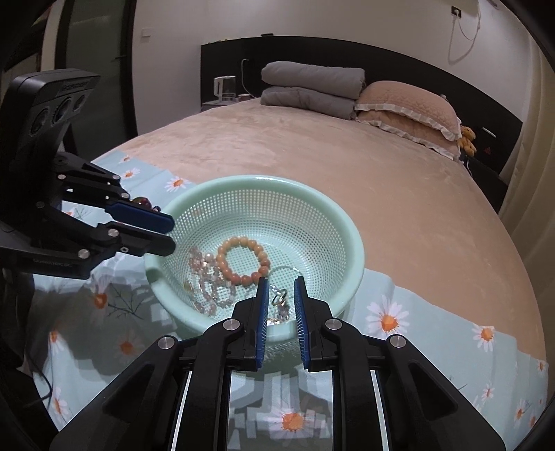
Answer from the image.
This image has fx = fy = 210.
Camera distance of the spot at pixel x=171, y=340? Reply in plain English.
Somewhere near 2.5 inches.
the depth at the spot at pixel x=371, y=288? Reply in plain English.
9.1 inches.
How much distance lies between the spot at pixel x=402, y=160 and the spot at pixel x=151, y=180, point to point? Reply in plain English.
Best guess: 29.5 inches.
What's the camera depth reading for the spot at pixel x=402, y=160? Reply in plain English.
Somewhere near 24.3 inches.
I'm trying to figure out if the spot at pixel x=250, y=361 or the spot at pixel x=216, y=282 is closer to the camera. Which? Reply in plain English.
The nearer one is the spot at pixel x=250, y=361.
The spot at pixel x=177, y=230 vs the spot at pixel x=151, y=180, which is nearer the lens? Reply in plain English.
the spot at pixel x=177, y=230
